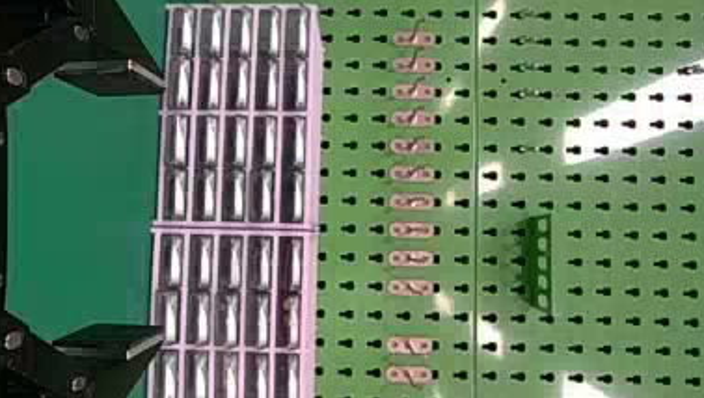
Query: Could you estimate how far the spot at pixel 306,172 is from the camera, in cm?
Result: 57.1 cm
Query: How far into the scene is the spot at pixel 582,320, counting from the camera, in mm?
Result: 697 mm
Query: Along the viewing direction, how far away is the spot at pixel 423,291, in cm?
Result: 69.9 cm
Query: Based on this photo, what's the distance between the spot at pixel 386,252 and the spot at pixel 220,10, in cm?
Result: 46.2 cm
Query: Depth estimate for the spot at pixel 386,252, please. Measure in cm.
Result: 70.6 cm
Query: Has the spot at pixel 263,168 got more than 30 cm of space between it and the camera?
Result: yes
